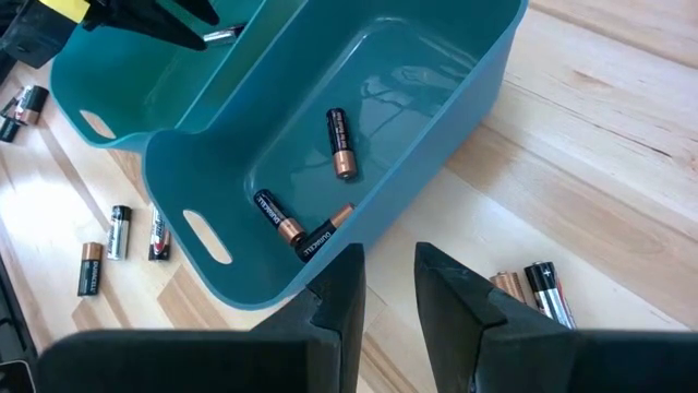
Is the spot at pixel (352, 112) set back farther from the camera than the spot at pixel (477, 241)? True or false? True.
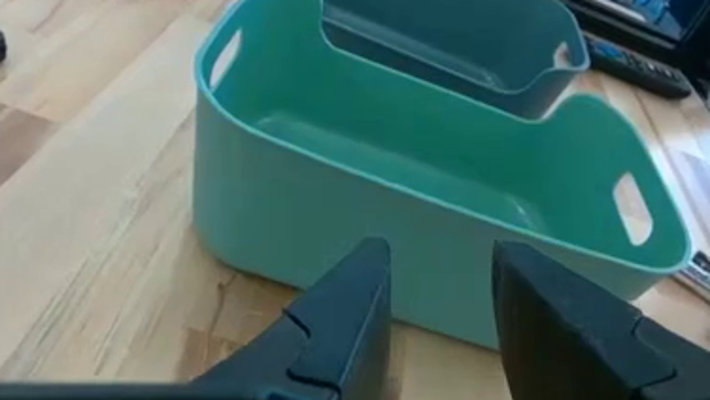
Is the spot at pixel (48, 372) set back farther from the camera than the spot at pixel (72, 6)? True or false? False.
